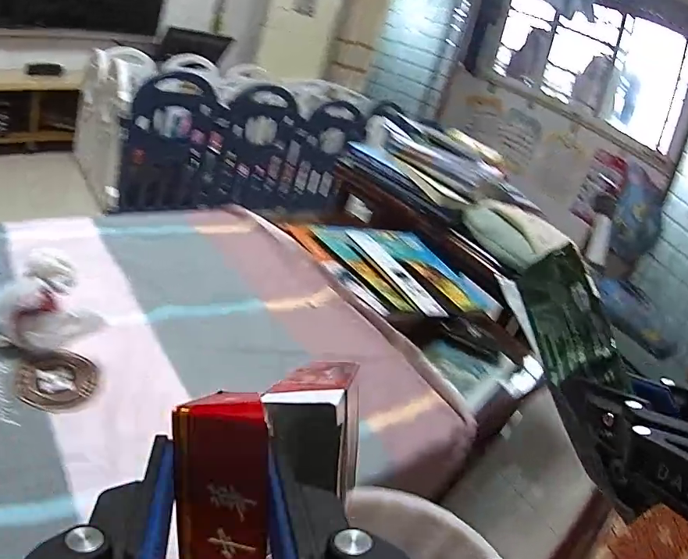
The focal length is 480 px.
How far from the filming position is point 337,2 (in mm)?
2625

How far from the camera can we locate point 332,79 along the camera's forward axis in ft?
9.894

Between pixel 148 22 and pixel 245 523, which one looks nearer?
pixel 245 523

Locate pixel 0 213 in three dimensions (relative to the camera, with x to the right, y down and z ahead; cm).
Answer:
(-125.3, -28.6, 144.8)

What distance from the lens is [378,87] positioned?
3147 mm

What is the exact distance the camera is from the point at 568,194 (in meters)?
3.380

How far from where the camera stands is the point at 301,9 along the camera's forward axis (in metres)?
2.578

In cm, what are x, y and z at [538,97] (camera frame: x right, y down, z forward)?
(163.0, -144.9, 344.5)

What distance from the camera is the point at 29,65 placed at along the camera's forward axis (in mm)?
1954

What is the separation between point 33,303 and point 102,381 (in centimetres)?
9.7

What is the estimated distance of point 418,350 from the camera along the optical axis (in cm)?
58.3

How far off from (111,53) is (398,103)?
185.4 centimetres

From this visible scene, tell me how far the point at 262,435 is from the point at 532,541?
1.208 metres

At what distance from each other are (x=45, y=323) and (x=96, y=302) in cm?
11.0

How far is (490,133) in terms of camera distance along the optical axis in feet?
12.397

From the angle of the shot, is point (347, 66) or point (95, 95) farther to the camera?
point (347, 66)

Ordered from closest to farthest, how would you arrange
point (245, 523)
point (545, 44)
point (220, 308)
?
1. point (245, 523)
2. point (220, 308)
3. point (545, 44)

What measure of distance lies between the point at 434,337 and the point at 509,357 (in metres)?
0.148

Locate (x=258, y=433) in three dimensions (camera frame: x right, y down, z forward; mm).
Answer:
(-18, 34, 102)

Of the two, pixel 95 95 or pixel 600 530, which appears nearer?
pixel 600 530

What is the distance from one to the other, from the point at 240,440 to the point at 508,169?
3976 millimetres

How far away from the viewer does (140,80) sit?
4.833 ft

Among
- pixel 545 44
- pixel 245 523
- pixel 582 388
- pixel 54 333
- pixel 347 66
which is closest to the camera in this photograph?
pixel 245 523
